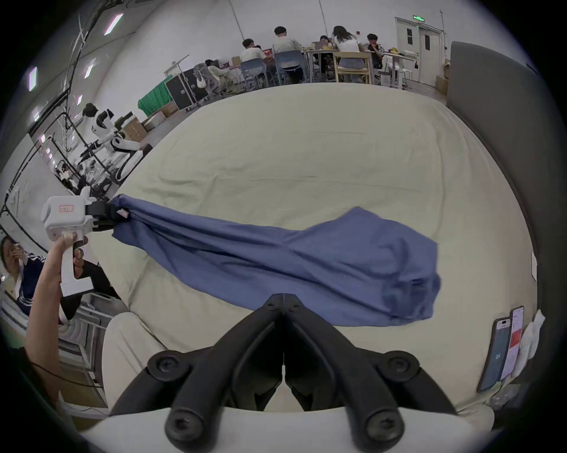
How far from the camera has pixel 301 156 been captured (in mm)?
406

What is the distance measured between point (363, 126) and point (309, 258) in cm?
46.8

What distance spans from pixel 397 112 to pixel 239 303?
2.704ft

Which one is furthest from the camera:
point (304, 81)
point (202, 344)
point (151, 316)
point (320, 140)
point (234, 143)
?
point (304, 81)

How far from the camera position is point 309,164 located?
383 millimetres

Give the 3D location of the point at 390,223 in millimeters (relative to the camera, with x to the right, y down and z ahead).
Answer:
(185, -5, 254)

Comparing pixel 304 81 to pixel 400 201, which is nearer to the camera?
pixel 400 201

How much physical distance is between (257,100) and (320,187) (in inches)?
34.08

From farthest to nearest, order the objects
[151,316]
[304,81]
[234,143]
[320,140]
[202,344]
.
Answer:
[304,81] > [234,143] > [320,140] > [151,316] > [202,344]

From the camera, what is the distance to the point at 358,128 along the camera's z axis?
43.6 cm

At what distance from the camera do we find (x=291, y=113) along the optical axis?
0.58 metres

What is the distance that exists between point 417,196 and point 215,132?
0.79 meters

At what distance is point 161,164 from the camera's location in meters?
0.64

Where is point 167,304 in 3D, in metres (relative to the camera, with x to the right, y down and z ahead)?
(-0.235, 0.158, 0.266)

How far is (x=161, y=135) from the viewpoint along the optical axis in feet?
10.61

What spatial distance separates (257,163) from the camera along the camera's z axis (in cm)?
42.8

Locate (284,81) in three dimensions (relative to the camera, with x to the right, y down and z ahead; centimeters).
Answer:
(2.6, -269.9, 235.3)

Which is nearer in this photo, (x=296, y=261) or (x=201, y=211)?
(x=296, y=261)

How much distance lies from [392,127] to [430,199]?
31.6 centimetres

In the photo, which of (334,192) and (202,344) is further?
(334,192)

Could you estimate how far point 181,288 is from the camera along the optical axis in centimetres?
28.1

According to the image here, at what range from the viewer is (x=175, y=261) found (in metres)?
0.31

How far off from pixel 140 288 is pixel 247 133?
0.60 metres
